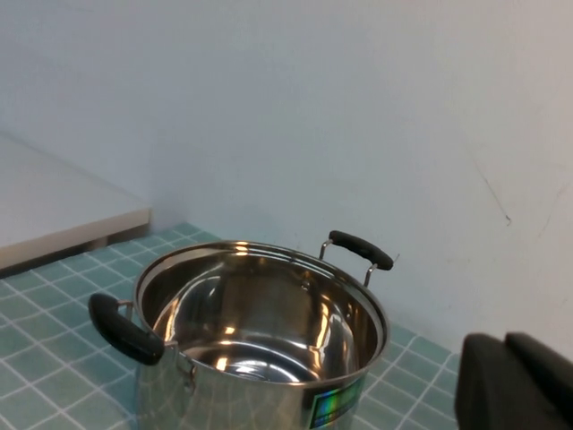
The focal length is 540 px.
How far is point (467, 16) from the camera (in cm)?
60.3
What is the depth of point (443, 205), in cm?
67.6
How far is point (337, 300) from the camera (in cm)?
56.5
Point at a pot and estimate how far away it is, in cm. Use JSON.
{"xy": [257, 336], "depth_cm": 60.2}
